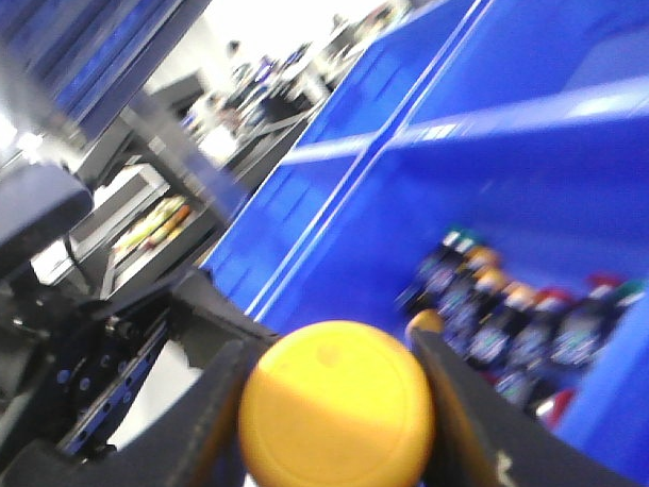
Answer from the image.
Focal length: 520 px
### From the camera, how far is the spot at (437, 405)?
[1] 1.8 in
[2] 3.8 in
[2] 3.8 in

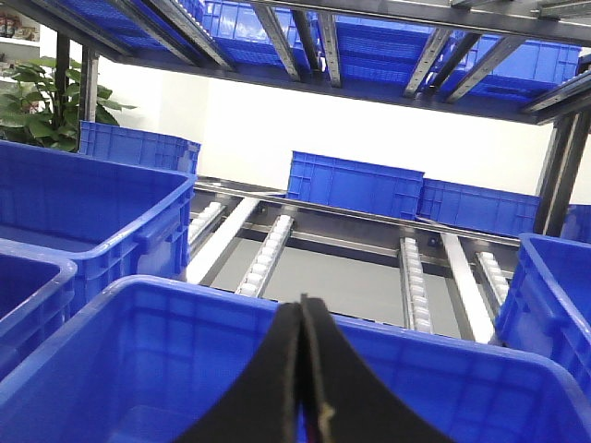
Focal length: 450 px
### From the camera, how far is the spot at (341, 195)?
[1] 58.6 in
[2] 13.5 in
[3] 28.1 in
[1] 58.6 in

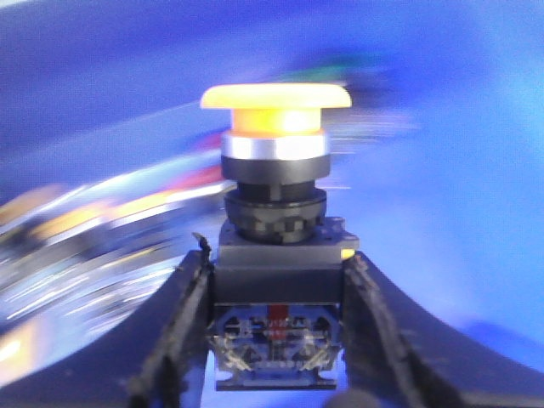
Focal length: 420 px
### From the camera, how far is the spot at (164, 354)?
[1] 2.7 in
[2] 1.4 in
[1] 2.7 in

